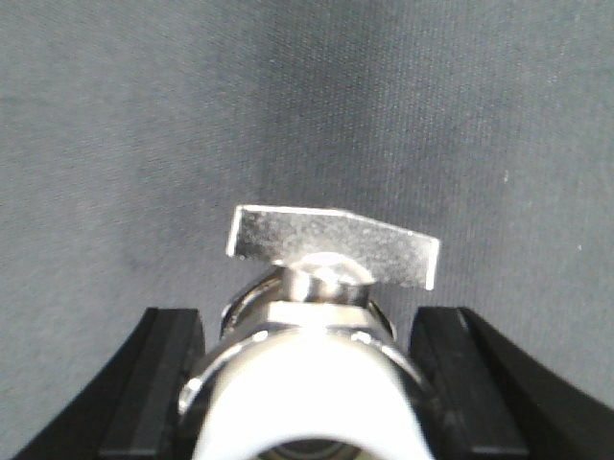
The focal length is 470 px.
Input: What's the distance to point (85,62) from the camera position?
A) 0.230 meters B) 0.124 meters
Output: A)
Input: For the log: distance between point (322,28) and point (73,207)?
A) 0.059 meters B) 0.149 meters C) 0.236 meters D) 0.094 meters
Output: B)
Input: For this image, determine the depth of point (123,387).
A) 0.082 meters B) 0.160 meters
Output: A)
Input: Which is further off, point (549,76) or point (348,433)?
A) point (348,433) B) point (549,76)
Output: B)
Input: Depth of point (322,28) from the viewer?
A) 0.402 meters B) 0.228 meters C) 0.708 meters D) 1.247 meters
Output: B)
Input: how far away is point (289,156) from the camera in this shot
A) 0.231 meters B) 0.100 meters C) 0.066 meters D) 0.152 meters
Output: A)
